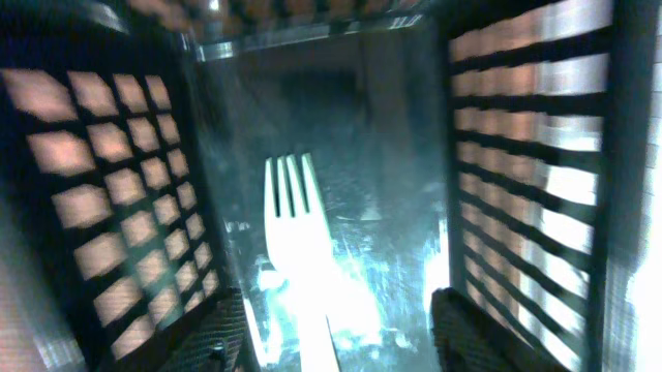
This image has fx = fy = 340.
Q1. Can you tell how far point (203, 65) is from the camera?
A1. Maybe 14.0 centimetres.

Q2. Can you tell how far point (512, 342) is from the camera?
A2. Maybe 6.1 centimetres.

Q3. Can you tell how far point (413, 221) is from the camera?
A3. Maybe 15.9 centimetres.

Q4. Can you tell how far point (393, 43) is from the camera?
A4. Maybe 14.1 centimetres.

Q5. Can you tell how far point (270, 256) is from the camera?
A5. Maybe 15.7 centimetres.

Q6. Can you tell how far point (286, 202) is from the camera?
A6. Maybe 15.1 centimetres.

